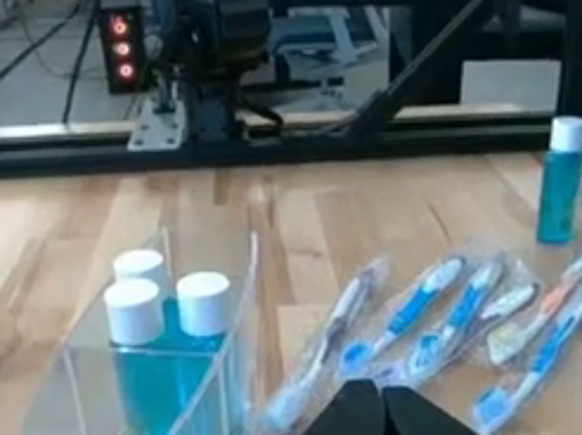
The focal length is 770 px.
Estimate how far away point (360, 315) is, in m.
0.448
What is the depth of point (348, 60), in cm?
301.6
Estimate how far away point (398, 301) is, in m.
0.460
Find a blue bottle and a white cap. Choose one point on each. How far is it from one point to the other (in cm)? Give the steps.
Blue bottle: pixel (568, 128), depth ≈ 50.5 cm
White cap: pixel (131, 299), depth ≈ 30.2 cm
Offset across the image ≈ 26.4 cm
Depth offset = 50.5 − 30.2 = 20.3 cm
Distance = √(offset across the image² + depth offset²) = √(26.4² + 20.3²) = 33.3 cm
